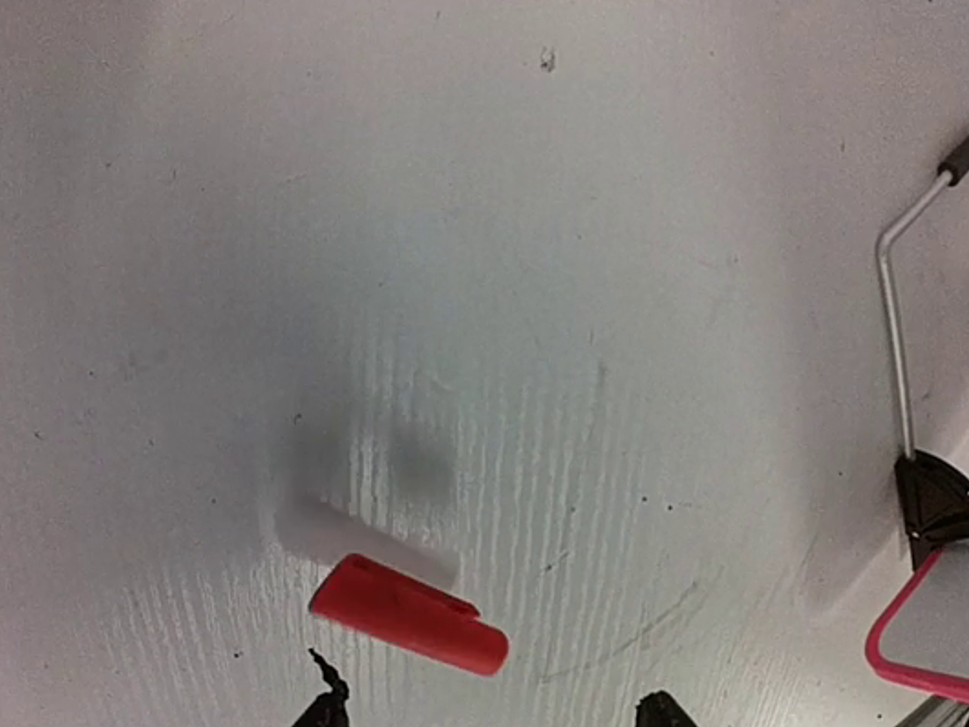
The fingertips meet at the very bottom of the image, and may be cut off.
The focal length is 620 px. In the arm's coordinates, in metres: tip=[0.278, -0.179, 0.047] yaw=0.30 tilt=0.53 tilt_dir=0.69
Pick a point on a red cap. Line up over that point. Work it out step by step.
Red cap: at (364, 596)
Spot straight below the gripper: (427, 620)
Error right in the picture ≈ -0.012 m
Error up in the picture ≈ 0.008 m
Picture right, in the arm's axes = (cos(yaw), sin(yaw)) = (cos(0.30), sin(0.30)) = (0.955, 0.296)
Picture up, in the arm's axes = (-sin(yaw), cos(yaw)) = (-0.296, 0.955)
Move = error right × picture right + error up × picture up = -0.012 × (0.955, 0.296) + 0.008 × (-0.296, 0.955) = (-0.014, 0.004) m
Target = tip + move = (0.278, -0.179) + (-0.014, 0.004) = (0.264, -0.175) m
Distance to move = √((-0.014)² + 0.004²) = 0.015 m
Already lined up (within 0.02 m)? 0.015 < 0.02, so yes
